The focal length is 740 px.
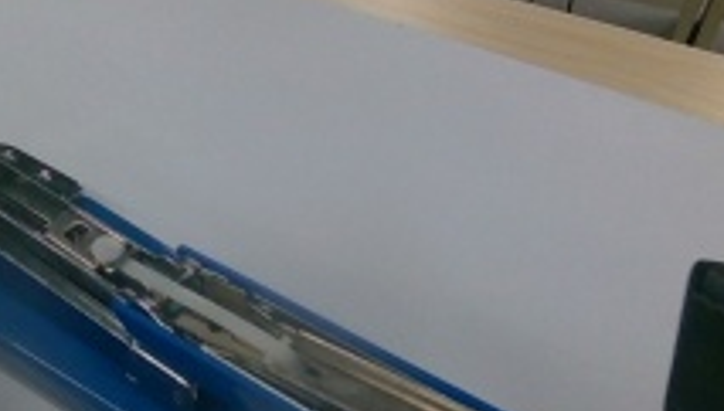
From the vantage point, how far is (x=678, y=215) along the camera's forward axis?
0.252 metres

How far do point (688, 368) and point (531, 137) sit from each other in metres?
0.194

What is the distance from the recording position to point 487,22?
398mm

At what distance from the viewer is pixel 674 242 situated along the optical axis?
24.2 cm

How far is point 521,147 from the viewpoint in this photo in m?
0.275

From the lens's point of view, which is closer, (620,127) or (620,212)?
(620,212)

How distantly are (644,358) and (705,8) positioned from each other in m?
1.273

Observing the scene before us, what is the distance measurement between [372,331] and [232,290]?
0.166ft

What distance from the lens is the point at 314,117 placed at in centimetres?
28.1

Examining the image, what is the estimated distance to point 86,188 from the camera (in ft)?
0.785

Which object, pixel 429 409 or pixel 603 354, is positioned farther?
pixel 603 354

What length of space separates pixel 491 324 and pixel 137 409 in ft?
0.325

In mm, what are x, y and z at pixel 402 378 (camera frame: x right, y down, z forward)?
(8, 35, 150)

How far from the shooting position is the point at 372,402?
14.6cm

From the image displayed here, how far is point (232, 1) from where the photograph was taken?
1.150 feet

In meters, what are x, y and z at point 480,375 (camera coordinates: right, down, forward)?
(0.030, 0.044, 0.196)

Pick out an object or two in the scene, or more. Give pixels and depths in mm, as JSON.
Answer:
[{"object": "stapler", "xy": [219, 358], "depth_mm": 153}]

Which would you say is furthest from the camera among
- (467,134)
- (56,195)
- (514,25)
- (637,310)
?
(514,25)
